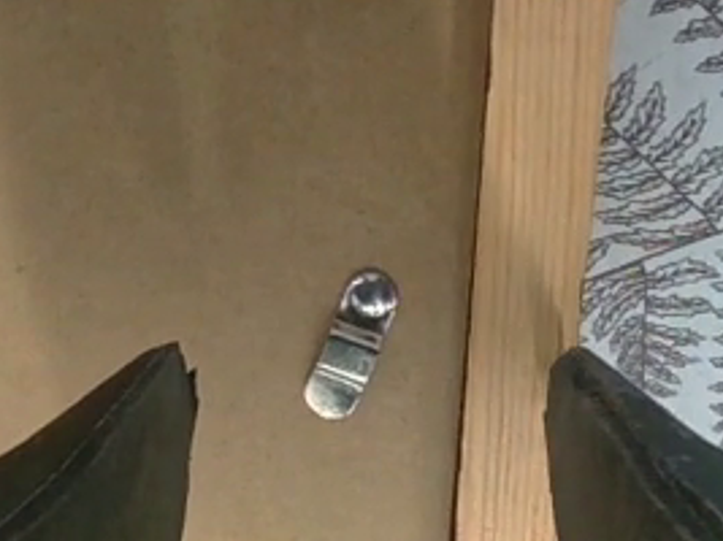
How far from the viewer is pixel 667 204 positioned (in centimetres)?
16.4

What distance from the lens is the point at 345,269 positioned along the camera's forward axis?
168 millimetres

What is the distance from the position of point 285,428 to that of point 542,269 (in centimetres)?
4.7

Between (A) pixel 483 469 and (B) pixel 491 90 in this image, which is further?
(A) pixel 483 469

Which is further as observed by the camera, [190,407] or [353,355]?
[353,355]

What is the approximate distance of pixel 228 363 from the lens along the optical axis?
0.177 meters

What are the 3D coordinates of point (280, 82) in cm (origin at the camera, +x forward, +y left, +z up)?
(15.9, 1.1, 2.6)

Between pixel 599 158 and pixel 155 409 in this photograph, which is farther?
pixel 599 158

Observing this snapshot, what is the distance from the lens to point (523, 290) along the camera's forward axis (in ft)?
0.538

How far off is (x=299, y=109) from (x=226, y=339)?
0.038 m

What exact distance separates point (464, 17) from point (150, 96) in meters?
0.045

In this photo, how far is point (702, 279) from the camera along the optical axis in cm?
16.7

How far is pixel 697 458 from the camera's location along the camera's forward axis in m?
0.103

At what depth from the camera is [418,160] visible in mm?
160

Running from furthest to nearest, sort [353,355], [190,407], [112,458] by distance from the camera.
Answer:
[353,355] > [190,407] > [112,458]

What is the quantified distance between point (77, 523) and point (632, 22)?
3.90 inches

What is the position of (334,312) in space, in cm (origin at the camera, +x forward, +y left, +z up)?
(17.1, 0.4, -0.6)

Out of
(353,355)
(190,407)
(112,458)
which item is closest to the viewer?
(112,458)

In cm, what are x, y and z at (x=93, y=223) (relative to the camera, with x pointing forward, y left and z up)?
(17.1, 3.9, 0.7)

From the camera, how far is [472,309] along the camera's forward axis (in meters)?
0.166

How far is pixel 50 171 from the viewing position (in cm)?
16.9

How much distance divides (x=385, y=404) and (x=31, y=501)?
87mm

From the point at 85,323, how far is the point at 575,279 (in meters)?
0.073
